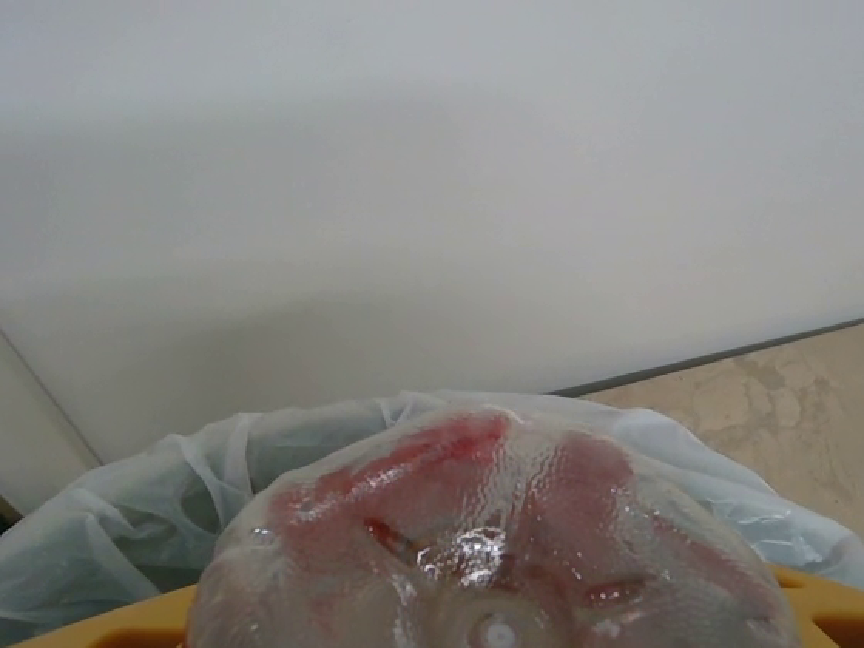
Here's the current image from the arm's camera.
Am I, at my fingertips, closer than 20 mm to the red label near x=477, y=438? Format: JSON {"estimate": false}
